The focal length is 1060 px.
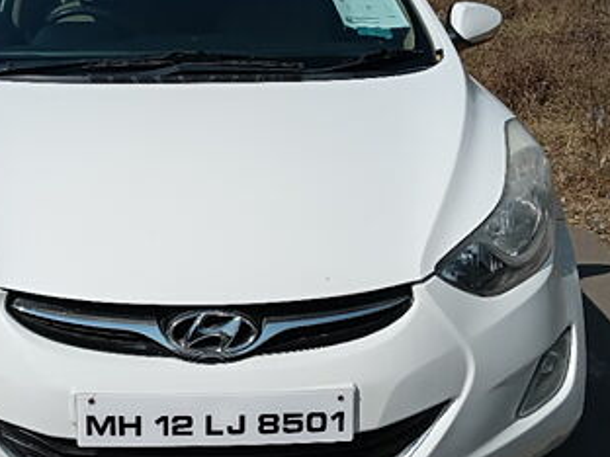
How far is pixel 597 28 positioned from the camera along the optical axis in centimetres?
905

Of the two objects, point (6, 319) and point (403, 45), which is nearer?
point (6, 319)

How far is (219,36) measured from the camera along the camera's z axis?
3.36 metres

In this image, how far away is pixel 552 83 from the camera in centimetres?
782

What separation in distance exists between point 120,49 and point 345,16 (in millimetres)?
775

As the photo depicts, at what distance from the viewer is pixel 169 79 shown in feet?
9.92

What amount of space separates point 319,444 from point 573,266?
916mm

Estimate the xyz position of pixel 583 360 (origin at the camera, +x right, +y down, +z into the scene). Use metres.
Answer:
(0.67, 0.32, 2.64)

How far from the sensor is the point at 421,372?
2.25 m

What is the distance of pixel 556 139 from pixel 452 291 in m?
4.62

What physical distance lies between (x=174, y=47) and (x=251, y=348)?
1377 millimetres

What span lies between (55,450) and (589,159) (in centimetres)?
463

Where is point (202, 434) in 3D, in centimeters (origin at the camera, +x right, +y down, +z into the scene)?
(-21, 42, 216)

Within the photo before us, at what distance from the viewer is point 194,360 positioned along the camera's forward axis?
2.15 m

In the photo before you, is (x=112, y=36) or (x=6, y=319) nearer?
(x=6, y=319)

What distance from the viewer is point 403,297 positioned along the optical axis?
228 centimetres

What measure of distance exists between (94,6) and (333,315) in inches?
67.9

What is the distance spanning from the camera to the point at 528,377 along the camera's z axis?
96.5 inches

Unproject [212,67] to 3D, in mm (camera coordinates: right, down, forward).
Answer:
(-275, -477, 3120)

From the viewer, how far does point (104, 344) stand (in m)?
2.16

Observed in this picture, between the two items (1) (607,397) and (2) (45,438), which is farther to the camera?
(1) (607,397)
